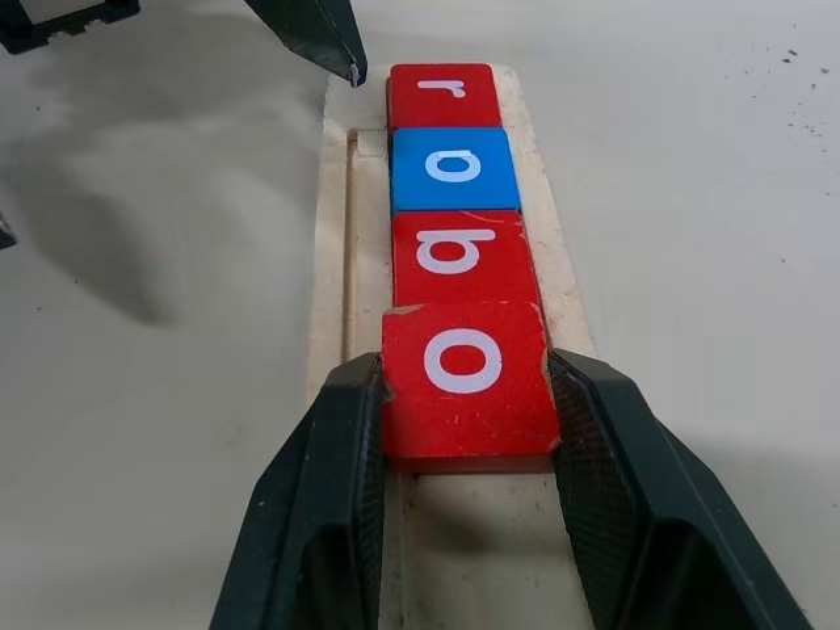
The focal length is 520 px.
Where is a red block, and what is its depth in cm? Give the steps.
Pixel: (470, 400)
Edge pixels: (389, 388), (549, 385)
Size in pixels = √((549 - 389)² + (388 - 385)²) = 160 px
True size ≈ 2.8 cm
Depth = focal length · true size / size in pixels = 520 · 2.8 / 160 = 9.1 cm
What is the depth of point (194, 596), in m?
0.086
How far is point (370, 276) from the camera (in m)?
0.121
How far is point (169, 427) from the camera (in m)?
0.103
